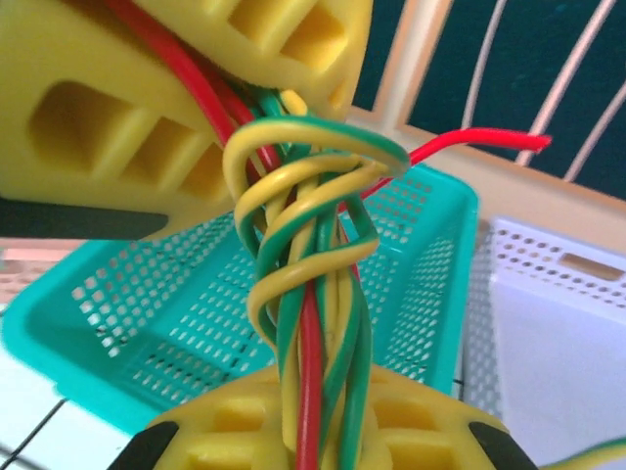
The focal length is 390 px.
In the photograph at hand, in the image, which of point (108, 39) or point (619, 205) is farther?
point (619, 205)

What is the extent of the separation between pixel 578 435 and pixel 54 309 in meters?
0.434

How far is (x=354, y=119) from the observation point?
49.3 centimetres

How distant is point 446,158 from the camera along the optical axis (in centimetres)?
48.0

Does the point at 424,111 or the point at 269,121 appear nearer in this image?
the point at 269,121

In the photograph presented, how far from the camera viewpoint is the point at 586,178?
438 mm

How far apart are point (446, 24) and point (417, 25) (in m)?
0.030

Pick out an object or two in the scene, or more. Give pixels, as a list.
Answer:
- cables [310,294]

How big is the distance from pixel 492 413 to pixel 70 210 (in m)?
0.312

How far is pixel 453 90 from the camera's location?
432 millimetres

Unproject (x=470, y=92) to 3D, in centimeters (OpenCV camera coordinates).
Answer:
(17.6, -16.3, 42.6)

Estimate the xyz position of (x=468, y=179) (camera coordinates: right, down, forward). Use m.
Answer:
(0.196, -0.075, 0.486)

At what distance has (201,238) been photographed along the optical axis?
388 mm

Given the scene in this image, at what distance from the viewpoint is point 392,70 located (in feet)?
1.451

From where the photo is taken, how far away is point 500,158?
1.500 ft

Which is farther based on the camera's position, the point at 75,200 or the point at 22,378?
the point at 22,378

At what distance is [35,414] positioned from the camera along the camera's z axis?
11.07 inches

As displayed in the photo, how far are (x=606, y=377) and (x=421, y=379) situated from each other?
0.268 metres
